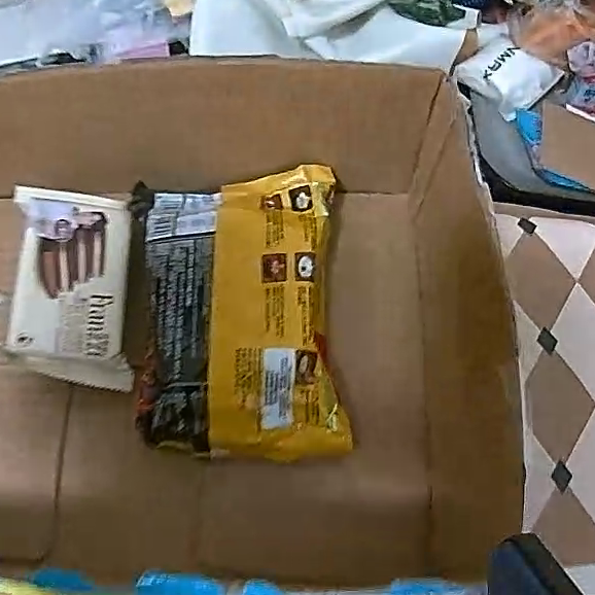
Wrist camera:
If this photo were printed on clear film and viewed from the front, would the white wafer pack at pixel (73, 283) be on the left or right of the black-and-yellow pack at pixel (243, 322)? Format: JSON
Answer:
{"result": "left"}
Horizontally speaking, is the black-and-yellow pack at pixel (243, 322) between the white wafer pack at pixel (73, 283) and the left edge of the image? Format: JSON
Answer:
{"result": "no"}
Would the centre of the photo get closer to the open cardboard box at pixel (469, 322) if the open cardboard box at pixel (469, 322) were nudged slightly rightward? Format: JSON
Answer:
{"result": "no"}
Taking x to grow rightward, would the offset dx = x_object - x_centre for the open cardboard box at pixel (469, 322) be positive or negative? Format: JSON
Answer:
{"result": "positive"}
